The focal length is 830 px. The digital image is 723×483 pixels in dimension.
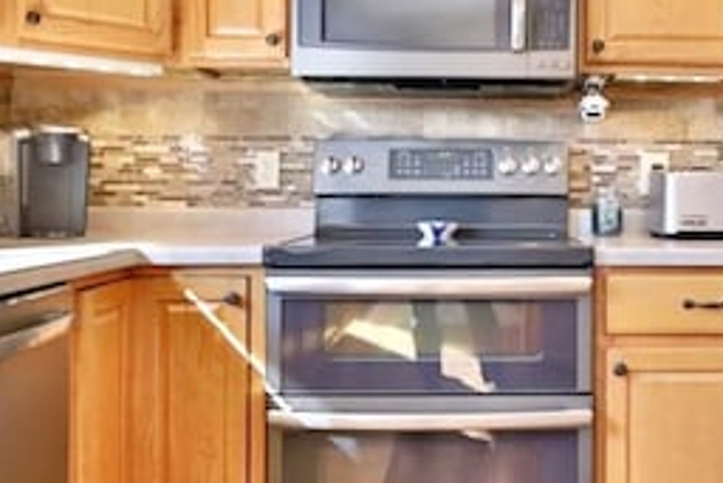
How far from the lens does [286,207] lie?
8.28ft

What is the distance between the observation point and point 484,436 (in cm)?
187

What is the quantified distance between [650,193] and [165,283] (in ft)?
4.29

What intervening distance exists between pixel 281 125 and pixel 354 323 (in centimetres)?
84

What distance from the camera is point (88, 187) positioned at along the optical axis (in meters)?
2.48

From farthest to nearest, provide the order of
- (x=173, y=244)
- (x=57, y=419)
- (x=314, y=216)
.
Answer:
(x=314, y=216)
(x=173, y=244)
(x=57, y=419)

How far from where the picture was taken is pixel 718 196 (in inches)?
79.5

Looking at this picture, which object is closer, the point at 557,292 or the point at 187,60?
the point at 557,292

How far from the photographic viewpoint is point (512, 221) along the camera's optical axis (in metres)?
2.31

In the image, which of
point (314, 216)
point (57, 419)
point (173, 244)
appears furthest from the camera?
point (314, 216)

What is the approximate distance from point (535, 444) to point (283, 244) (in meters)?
0.73

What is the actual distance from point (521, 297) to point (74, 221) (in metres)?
1.18

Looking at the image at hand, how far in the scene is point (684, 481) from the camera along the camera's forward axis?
1.83m

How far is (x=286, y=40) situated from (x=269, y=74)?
0.79ft

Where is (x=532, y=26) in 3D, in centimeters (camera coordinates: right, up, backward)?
(44, 54, -203)

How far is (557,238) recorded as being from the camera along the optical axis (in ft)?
7.42

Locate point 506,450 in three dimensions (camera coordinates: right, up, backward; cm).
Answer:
(34, -47, -187)

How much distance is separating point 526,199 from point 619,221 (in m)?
0.29

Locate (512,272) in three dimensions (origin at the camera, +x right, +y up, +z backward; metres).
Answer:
(0.35, -0.07, -1.84)

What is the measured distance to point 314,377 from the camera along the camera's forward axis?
191 cm

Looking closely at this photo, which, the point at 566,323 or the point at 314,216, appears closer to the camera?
the point at 566,323

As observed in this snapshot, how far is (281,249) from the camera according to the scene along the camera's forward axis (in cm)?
191
